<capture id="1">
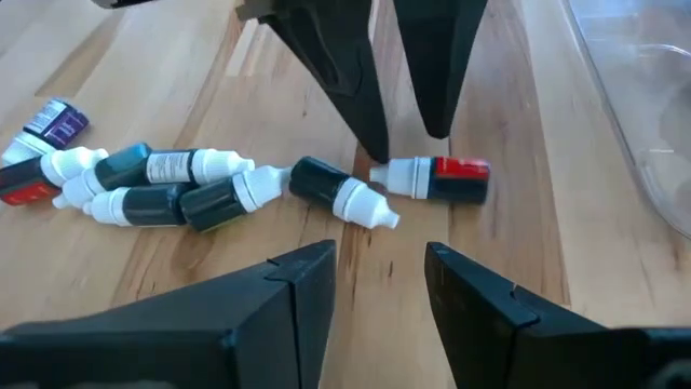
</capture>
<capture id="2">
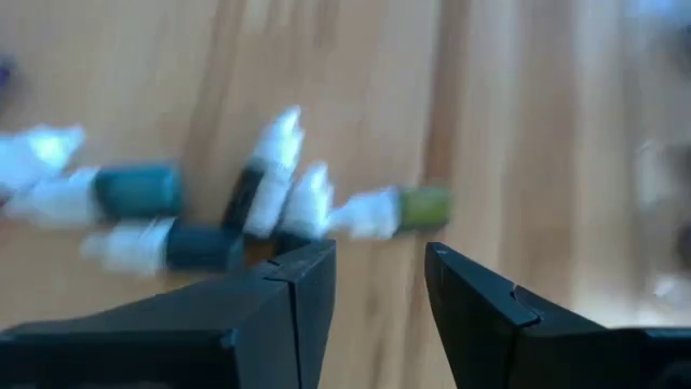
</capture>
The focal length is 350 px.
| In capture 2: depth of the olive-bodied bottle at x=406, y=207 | 142 millimetres. |
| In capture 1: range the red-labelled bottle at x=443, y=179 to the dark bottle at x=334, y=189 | 46 millimetres. |
